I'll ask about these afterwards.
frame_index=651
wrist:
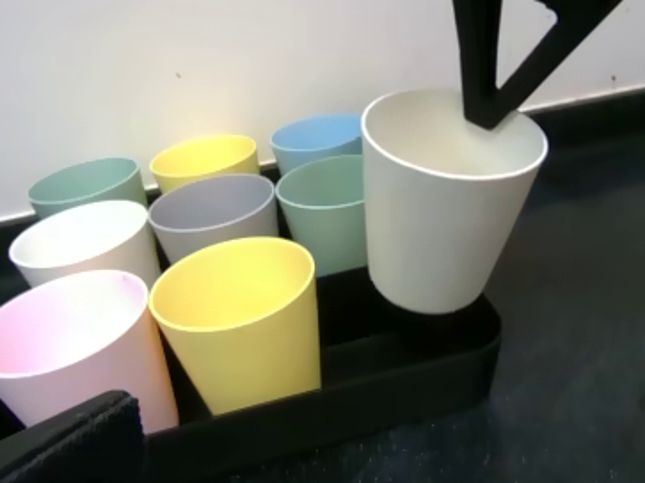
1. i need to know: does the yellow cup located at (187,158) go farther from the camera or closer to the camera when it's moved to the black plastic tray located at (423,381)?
closer
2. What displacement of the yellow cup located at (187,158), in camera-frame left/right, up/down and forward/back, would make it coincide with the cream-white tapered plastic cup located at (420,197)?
right by 6.4 in, down by 2.1 in, back by 8.4 in
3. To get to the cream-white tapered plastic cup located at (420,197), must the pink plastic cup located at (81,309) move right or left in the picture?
right
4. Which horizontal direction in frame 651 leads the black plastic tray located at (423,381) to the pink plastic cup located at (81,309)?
left
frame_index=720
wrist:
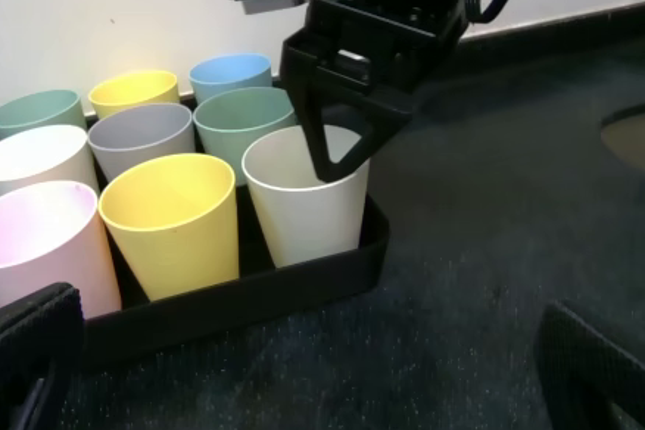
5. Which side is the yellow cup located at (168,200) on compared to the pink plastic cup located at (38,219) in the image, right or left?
right
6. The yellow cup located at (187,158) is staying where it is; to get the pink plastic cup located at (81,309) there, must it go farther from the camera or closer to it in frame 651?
farther
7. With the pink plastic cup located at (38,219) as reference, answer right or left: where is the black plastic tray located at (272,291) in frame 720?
right
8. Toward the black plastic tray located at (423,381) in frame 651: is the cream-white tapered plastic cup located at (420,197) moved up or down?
down
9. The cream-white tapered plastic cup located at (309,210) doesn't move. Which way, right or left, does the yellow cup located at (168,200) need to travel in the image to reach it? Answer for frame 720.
right
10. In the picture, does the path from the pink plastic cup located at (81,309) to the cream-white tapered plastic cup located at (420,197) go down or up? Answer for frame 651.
up
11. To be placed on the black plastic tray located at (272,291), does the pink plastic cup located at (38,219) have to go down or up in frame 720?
down
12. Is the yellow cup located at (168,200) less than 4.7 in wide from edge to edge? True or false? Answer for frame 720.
true
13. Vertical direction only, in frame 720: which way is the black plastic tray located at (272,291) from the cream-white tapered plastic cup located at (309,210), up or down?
down
